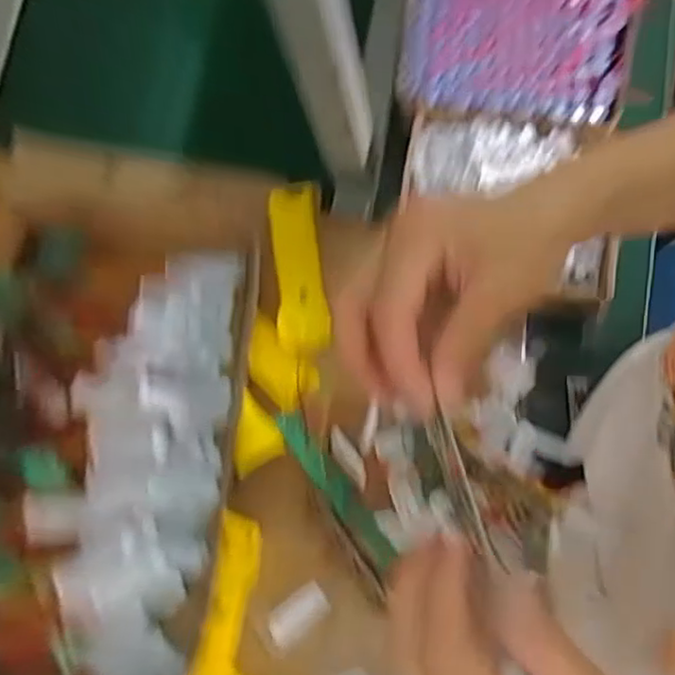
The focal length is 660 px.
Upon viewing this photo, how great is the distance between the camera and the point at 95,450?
0.565 m

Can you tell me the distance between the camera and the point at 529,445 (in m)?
0.608

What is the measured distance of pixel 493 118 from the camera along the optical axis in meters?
0.638

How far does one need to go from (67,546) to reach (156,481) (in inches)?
3.07

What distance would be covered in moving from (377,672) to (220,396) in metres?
0.297

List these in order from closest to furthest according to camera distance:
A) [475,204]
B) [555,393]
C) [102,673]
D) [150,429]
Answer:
[475,204] < [102,673] < [150,429] < [555,393]

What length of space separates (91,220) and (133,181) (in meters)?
0.061

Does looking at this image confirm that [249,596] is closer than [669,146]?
No

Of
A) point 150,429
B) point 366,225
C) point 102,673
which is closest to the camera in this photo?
point 102,673

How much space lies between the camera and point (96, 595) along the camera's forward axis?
52.6 cm

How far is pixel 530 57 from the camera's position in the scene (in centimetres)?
66.7

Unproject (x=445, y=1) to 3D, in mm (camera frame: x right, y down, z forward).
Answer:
(114, -329, 688)

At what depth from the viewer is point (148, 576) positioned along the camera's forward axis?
20.80 inches

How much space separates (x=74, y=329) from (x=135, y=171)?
0.758 feet

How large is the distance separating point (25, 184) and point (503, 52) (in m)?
0.500

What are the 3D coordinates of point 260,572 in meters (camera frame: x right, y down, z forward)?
(-0.067, 0.219, 0.609)

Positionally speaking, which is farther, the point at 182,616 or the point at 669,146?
the point at 182,616

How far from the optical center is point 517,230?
295mm

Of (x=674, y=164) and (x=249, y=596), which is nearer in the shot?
(x=674, y=164)

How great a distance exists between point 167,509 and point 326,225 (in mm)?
325

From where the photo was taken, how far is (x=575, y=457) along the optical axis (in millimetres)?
471

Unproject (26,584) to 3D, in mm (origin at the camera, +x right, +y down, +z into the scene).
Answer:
(-226, 188, 522)

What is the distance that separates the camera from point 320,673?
1.923 feet
